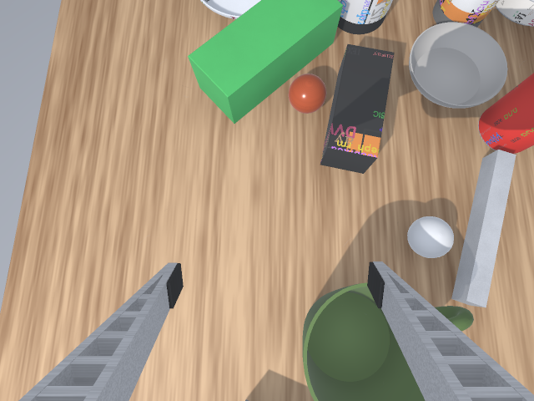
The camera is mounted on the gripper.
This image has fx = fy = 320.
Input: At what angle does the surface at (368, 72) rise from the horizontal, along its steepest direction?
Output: about 0 degrees
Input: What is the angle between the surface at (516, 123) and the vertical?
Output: about 0 degrees
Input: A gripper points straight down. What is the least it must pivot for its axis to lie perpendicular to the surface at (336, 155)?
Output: about 90 degrees
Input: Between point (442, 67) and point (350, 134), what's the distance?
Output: about 15.0 centimetres
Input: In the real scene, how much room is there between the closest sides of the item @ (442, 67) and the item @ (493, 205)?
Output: about 4.6 centimetres
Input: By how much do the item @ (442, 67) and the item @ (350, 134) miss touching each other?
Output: about 2.2 centimetres
